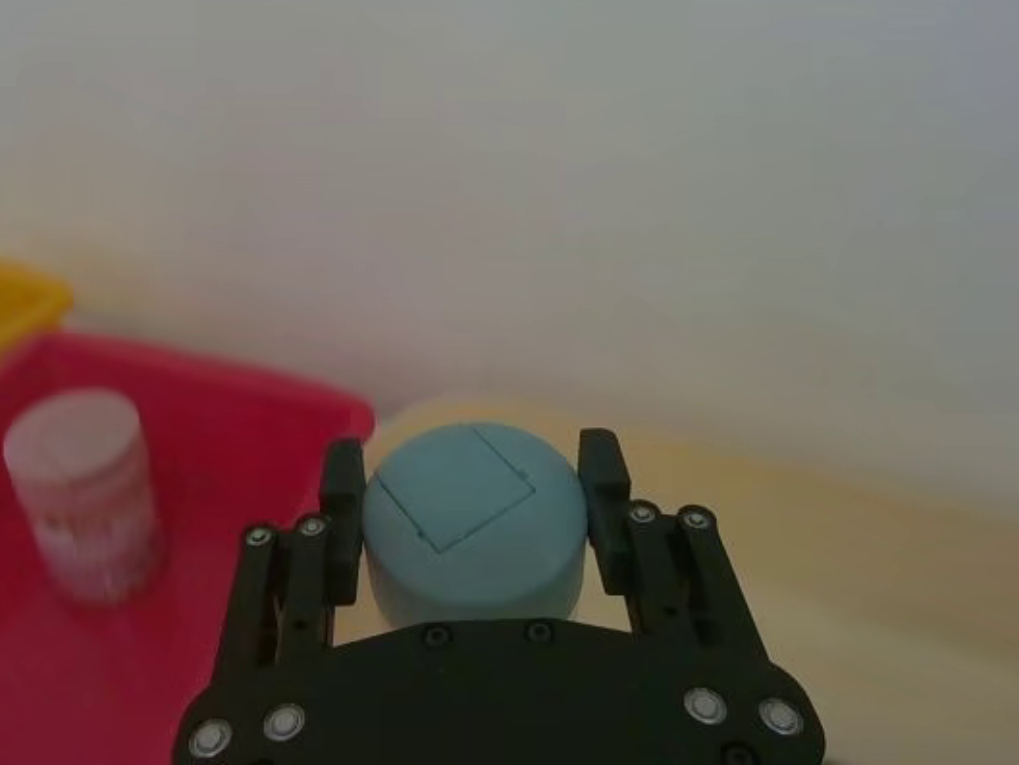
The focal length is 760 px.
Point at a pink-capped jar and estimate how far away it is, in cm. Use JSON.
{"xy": [78, 451], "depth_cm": 28.3}
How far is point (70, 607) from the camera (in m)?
0.316
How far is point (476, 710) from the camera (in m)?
0.101
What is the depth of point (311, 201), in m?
0.389
